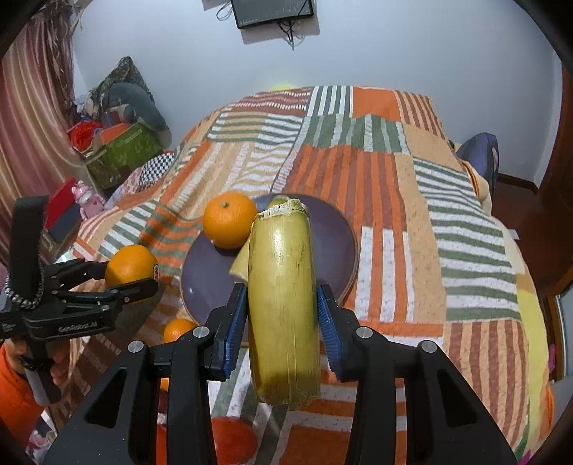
I'd like the distance from the camera to the corn near <283, 323>. (in inches) No need to be exact. Approximately 4 in
Is the pink toy near <92, 200> nearer to the camera than the green box near <128, 152>, or the other way round? The pink toy
The corn near <283, 323> from the pink toy near <92, 200>, distance (inches)? No need to be exact. Approximately 40 in
